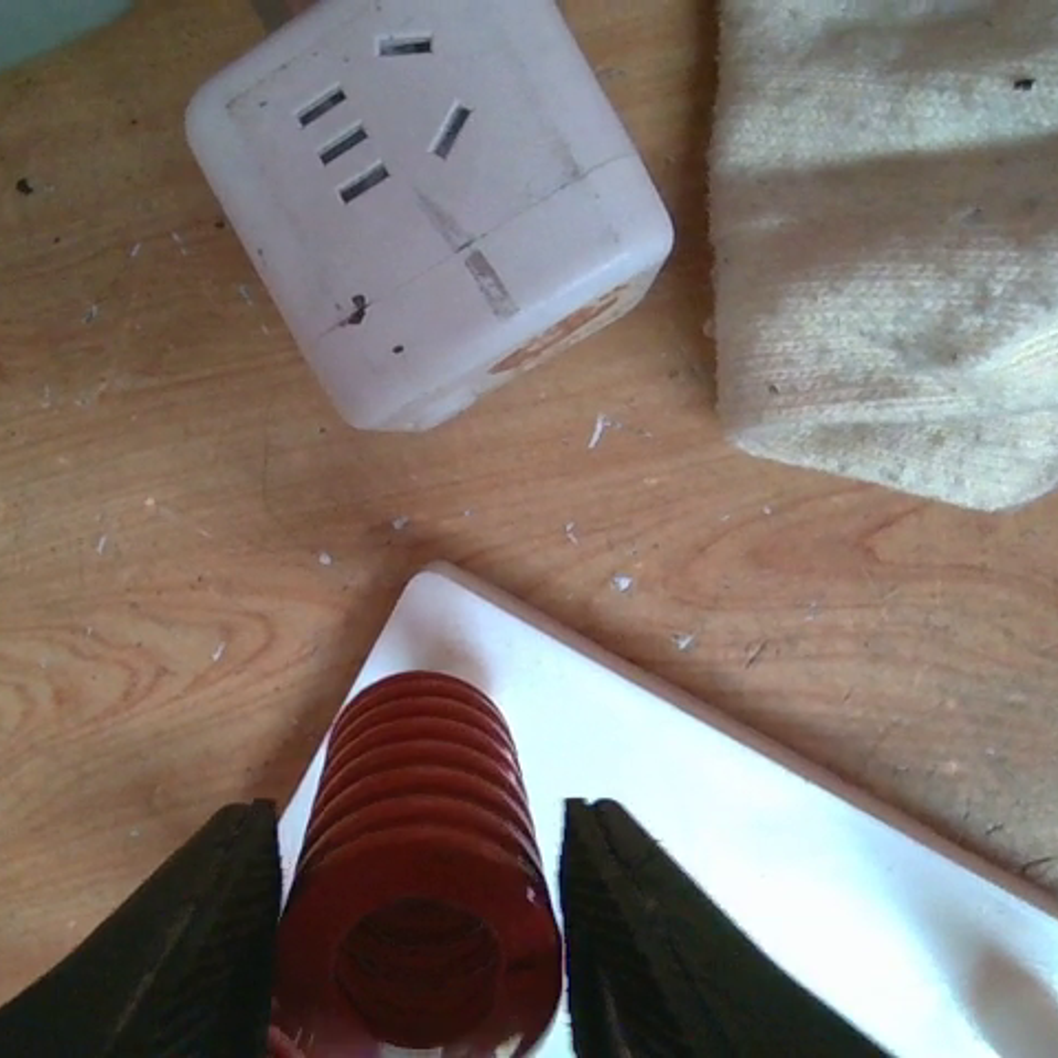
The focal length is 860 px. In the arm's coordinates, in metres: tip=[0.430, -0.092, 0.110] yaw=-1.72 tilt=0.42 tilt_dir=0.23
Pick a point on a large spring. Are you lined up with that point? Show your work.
Large spring: pixel (417, 860)
Spot straight below the gripper: (415, 841)
Error right in the picture ≈ 0.003 m
Error up in the picture ≈ 0.003 m
Picture right, in the arm's axes = (cos(yaw), sin(yaw)) = (cos(-1.72), sin(-1.72)) = (-0.149, -0.989)
Picture up, in the arm's axes = (-sin(yaw), cos(yaw)) = (0.989, -0.149)
Move = error right × picture right + error up × picture up = 0.003 × (-0.149, -0.989) + 0.003 × (0.989, -0.149) = (0.003, -0.003) m
Target = tip + move = (0.430, -0.092) + (0.003, -0.003) = (0.433, -0.095) m
Distance to move = √(0.003² + (-0.003)²) = 0.004 m
Lined up (within 0.02 m)? 0.004 < 0.02, so yes
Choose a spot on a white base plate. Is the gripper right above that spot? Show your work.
White base plate: pixel (838, 860)
Spot straight below the gripper: (415, 841)
Error right in the picture ≈ 0.068 m
Error up in the picture ≈ -0.032 m
Picture right, in the arm's axes = (cos(yaw), sin(yaw)) = (cos(-1.72), sin(-1.72)) = (-0.149, -0.989)
Picture up, in the arm's axes = (-sin(yaw), cos(yaw)) = (0.989, -0.149)
Move = error right × picture right + error up × picture up = 0.068 × (-0.149, -0.989) + (-0.032) × (0.989, -0.149) = (-0.042, -0.062) m
Target = tip + move = (0.430, -0.092) + (-0.042, -0.062) = (0.388, -0.154) m
Distance to move = √((-0.042)² + (-0.062)²) = 0.075 m
Lined up (within 0.02 m)? 0.075 ≥ 0.02, so no
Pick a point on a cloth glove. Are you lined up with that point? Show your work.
Cloth glove: pixel (902, 241)
Spot straight below the gripper: (415, 841)
Error right in the picture ≈ 0.066 m
Error up in the picture ≈ 0.076 m
Picture right, in the arm's axes = (cos(yaw), sin(yaw)) = (cos(-1.72), sin(-1.72)) = (-0.149, -0.989)
Picture up, in the arm's axes = (-sin(yaw), cos(yaw)) = (0.989, -0.149)
Move = error right × picture right + error up × picture up = 0.066 × (-0.149, -0.989) + 0.076 × (0.989, -0.149) = (0.065, -0.077) m
Target = tip + move = (0.430, -0.092) + (0.065, -0.077) = (0.495, -0.169) m
Distance to move = √(0.065² + (-0.077)²) = 0.101 m
Lined up (within 0.02 m)? 0.101 ≥ 0.02, so no
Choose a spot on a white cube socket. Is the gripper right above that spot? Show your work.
White cube socket: pixel (428, 199)
Spot straight below the gripper: (415, 841)
Error right in the picture ≈ -0.002 m
Error up in the picture ≈ 0.081 m
Picture right, in the arm's axes = (cos(yaw), sin(yaw)) = (cos(-1.72), sin(-1.72)) = (-0.149, -0.989)
Picture up, in the arm's axes = (-sin(yaw), cos(yaw)) = (0.989, -0.149)
Move = error right × picture right + error up × picture up = -0.002 × (-0.149, -0.989) + 0.081 × (0.989, -0.149) = (0.080, -0.010) m
Target = tip + move = (0.430, -0.092) + (0.080, -0.010) = (0.510, -0.102) m
Distance to move = √(0.080² + (-0.010)²) = 0.081 m
Lined up (within 0.02 m)? 0.081 ≥ 0.02, so no
